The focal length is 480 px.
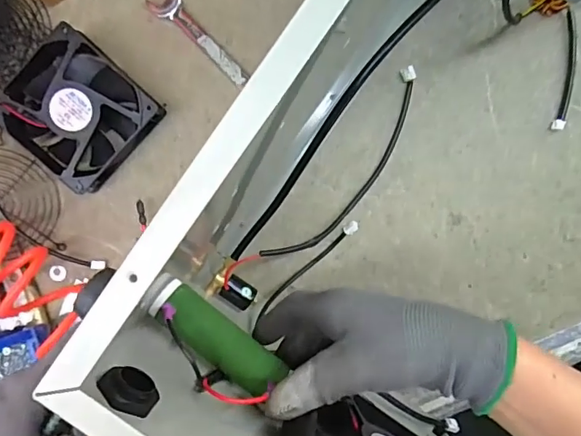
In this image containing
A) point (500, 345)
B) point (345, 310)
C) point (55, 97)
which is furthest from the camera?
point (55, 97)

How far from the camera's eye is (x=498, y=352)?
25.3 cm

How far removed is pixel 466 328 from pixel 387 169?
10.66 inches

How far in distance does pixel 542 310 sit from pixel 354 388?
1.111 ft

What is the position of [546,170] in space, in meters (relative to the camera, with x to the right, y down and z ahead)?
(0.270, -0.050, 0.499)

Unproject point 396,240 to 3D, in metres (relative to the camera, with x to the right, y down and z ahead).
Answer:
(0.113, 0.024, 0.510)

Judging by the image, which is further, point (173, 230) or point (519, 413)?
point (519, 413)

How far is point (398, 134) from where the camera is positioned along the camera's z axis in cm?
50.6

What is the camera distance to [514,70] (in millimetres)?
497

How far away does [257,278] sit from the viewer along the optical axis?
0.516 m

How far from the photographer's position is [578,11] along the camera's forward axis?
1.577ft

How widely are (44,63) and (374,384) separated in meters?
0.442

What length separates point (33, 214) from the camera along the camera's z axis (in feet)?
1.699

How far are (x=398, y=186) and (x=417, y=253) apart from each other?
2.90 inches

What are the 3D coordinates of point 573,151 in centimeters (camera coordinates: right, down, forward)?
(29.6, -6.9, 49.6)

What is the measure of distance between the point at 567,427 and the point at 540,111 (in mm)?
347

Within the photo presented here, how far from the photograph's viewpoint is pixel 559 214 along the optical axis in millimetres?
501

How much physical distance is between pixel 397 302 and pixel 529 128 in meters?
0.324

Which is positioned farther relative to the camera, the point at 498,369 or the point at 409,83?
the point at 409,83

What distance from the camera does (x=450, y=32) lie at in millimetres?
499

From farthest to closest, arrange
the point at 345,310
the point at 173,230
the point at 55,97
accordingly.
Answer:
the point at 55,97
the point at 345,310
the point at 173,230

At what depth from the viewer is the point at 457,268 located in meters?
0.508
